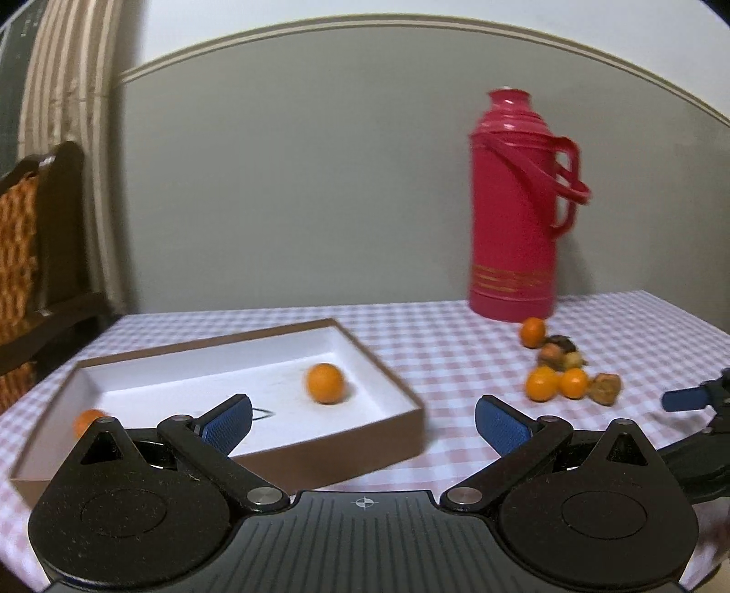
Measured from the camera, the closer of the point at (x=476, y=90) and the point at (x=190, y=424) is the point at (x=190, y=424).
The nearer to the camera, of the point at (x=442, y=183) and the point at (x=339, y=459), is the point at (x=339, y=459).
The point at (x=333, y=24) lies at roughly 46.8 cm from the camera.
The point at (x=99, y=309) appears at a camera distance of 54.2 cm.
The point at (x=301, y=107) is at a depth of 52.8 cm.
